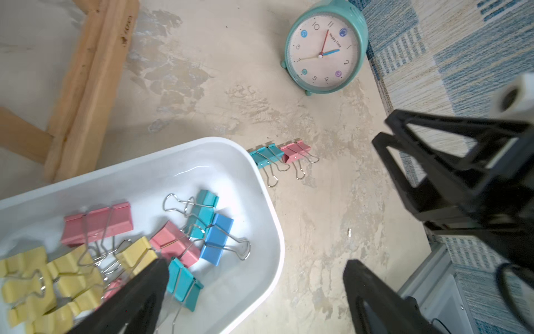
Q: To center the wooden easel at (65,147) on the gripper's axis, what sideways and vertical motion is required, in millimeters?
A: Go 153mm to the left and 31mm up.
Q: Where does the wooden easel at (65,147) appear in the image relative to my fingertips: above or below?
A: The wooden easel at (65,147) appears above the fingertips in the image.
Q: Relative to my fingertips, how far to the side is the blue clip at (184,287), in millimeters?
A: About 77mm to the left, I think.
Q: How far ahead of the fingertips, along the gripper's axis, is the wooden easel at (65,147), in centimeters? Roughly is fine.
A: Around 7cm to go.
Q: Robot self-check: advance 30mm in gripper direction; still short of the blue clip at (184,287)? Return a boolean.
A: True
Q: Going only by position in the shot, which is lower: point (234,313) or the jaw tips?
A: In the shot, point (234,313) appears lower than the jaw tips.
